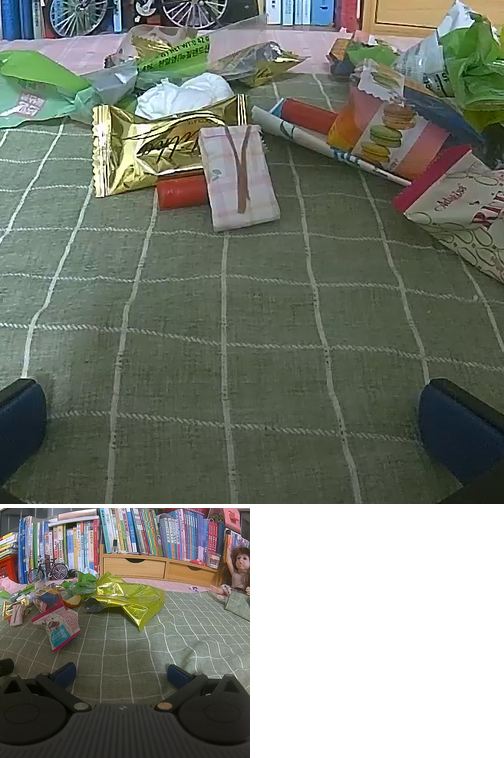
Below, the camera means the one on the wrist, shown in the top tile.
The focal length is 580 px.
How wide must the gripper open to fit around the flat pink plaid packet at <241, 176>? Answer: 2.5 cm
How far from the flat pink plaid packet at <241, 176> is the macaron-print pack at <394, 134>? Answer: 6.2 cm
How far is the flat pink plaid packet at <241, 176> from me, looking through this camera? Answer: 22.0 cm
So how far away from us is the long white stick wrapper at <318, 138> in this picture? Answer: 26.2 cm
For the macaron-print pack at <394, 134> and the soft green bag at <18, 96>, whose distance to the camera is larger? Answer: the soft green bag
